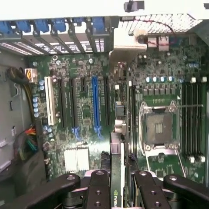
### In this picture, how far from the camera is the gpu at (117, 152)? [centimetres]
13.6 centimetres.

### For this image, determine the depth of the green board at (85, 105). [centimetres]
31.8 centimetres.

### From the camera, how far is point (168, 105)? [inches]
12.5 inches.

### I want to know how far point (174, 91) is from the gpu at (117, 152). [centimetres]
21.8 centimetres.

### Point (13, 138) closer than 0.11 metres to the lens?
No.

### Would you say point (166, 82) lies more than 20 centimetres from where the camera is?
Yes.

